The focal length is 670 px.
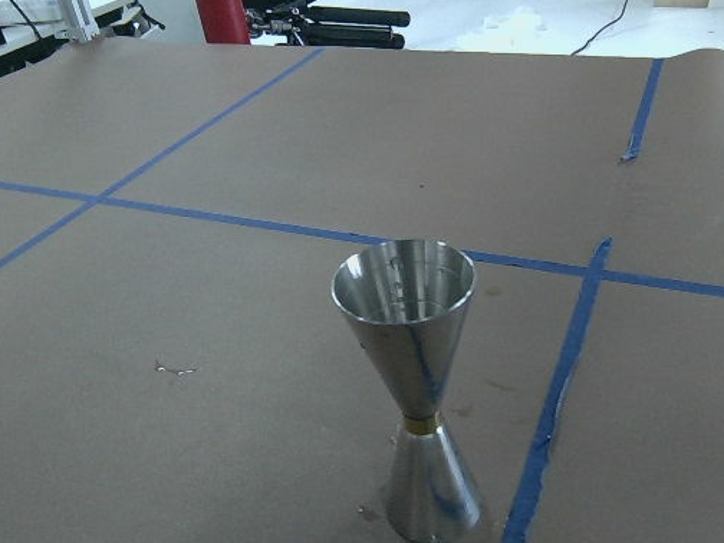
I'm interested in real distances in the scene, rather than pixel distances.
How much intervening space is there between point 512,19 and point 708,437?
39.71 inches

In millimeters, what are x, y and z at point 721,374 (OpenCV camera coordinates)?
(176, 50, 319)

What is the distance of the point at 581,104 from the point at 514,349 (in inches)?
13.73

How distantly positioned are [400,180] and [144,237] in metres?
0.20

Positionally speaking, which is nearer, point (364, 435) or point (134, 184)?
point (364, 435)

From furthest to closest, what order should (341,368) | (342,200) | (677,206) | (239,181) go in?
(239,181), (342,200), (677,206), (341,368)

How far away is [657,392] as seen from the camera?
1.033 ft

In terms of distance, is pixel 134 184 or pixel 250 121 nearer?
pixel 134 184

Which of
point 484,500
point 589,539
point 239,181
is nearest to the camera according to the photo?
point 589,539

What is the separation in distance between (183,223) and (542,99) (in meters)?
0.35

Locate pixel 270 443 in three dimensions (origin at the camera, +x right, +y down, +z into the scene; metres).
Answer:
(-0.044, 0.082, 0.323)

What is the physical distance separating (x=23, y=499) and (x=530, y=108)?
1.660 feet

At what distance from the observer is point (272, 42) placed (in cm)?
109.6

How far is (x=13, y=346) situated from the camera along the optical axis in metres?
0.41

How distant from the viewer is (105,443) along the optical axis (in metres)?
0.34

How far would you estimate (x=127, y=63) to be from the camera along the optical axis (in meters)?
0.89

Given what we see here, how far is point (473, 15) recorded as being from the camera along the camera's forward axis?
127.8 cm

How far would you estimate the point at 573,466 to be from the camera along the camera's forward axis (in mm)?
288

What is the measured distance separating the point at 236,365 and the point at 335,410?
0.07 meters

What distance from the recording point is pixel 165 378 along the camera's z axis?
0.37m

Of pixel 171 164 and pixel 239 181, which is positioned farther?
pixel 171 164

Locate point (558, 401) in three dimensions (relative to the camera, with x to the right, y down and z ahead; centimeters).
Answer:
(9.5, 6.3, 31.8)

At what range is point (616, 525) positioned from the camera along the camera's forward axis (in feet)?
0.86
